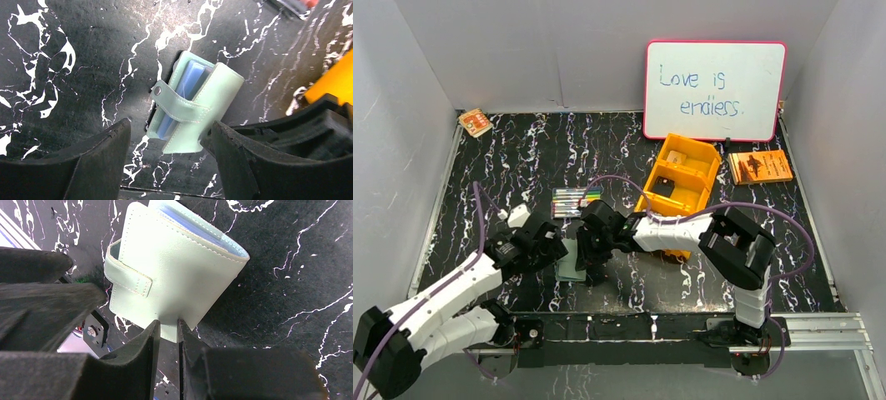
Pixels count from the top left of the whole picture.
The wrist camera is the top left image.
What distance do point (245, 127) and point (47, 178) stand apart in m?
0.175

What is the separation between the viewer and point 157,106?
0.670 feet

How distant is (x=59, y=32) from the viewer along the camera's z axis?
0.501ft

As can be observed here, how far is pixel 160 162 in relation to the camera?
9.22 inches

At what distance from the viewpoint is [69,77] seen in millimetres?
168

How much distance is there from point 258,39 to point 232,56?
3.9 centimetres

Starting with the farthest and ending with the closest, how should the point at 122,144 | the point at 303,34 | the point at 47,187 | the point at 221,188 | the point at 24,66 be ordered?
1. the point at 221,188
2. the point at 303,34
3. the point at 24,66
4. the point at 122,144
5. the point at 47,187

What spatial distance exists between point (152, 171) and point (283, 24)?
0.244 metres

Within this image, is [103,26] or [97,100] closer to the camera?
[103,26]

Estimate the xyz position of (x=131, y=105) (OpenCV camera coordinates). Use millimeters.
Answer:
(-45, 4, 195)

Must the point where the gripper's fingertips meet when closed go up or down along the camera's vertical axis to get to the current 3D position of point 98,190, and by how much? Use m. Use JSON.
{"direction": "down", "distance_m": 0.026}

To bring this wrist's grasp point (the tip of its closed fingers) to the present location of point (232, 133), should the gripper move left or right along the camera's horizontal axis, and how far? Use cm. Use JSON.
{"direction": "right", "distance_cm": 3.8}

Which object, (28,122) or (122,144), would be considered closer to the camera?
(122,144)

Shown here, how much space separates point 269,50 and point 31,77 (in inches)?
10.07

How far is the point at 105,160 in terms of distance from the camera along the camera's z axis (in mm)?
97

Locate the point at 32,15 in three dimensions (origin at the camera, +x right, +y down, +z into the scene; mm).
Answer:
(-114, -70, 144)

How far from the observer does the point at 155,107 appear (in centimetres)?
20.4

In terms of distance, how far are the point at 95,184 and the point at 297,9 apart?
0.813ft

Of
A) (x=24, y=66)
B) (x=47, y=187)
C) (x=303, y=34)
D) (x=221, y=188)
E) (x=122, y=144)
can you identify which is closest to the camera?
(x=47, y=187)

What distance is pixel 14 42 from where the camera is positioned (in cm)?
14.6

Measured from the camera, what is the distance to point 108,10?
0.516 feet

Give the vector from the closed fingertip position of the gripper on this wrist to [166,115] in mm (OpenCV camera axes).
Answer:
(-5, -2, 52)

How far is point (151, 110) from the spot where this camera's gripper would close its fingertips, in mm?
60

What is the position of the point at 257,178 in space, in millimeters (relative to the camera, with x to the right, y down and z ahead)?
(33, 30, 71)

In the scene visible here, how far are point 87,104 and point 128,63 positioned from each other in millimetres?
59

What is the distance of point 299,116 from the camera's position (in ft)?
0.507

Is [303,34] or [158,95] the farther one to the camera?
[303,34]
